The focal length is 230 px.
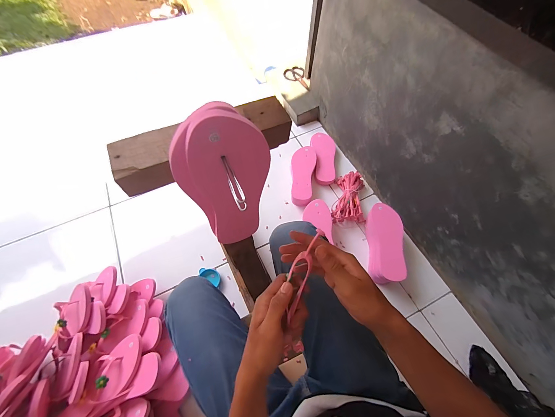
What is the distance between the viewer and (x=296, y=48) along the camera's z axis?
134.0 cm

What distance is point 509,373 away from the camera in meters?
0.619

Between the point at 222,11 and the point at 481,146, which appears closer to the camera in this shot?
the point at 481,146

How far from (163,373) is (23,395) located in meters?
0.262

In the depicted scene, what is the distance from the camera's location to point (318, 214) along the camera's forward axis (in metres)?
0.779

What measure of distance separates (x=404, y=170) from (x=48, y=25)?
2.807 m

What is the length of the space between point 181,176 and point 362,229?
0.704 m

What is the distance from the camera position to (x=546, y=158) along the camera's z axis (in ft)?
1.364

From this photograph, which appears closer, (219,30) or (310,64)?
(310,64)

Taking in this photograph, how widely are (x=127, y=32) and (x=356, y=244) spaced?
244.2 cm

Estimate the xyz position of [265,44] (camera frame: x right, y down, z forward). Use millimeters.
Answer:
(-73, -998, 1425)

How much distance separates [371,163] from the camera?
85.3cm

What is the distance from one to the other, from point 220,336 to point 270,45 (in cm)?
156.2

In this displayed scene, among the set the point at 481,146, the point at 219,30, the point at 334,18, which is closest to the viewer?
the point at 481,146

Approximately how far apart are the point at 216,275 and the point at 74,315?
0.352 metres

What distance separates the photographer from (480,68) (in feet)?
1.505

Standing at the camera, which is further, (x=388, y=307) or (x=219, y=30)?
(x=219, y=30)

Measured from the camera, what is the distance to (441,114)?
561 millimetres

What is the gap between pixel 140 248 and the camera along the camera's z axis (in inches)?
31.22

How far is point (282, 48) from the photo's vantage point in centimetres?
137.5

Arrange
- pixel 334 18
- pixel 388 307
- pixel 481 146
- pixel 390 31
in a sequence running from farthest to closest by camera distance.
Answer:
pixel 334 18 → pixel 390 31 → pixel 481 146 → pixel 388 307

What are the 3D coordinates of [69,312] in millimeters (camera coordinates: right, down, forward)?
(-512, 255, 576)

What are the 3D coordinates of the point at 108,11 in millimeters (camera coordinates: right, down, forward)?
(-1406, -1629, 1944)
